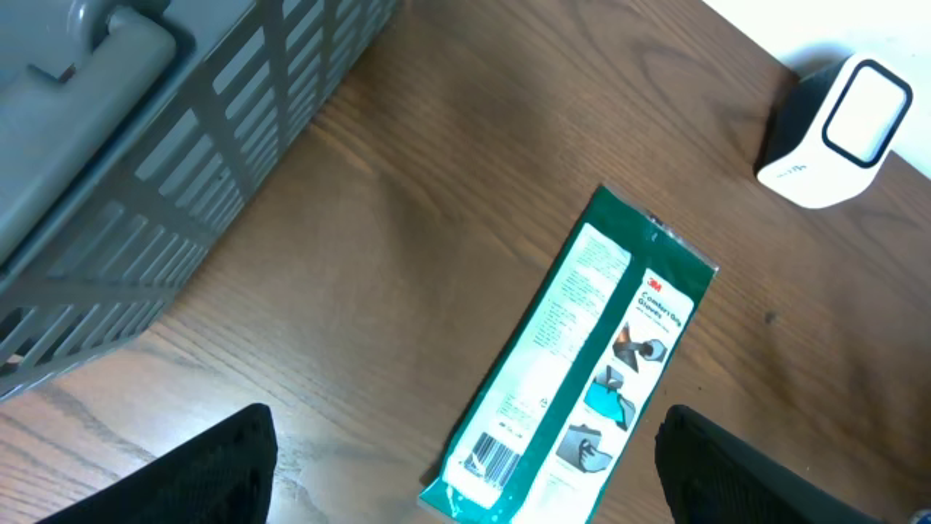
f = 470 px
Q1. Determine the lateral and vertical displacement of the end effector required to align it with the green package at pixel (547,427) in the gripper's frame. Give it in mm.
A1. 63 millimetres to the right / 210 millimetres down

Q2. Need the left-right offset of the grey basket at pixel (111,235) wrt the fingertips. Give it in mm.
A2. 111 millimetres to the left

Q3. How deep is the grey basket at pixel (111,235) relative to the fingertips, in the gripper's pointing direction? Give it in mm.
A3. about 64 millimetres

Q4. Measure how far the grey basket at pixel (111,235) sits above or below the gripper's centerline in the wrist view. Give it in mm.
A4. 16 millimetres up

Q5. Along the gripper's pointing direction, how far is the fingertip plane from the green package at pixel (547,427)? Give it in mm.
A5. about 209 millimetres

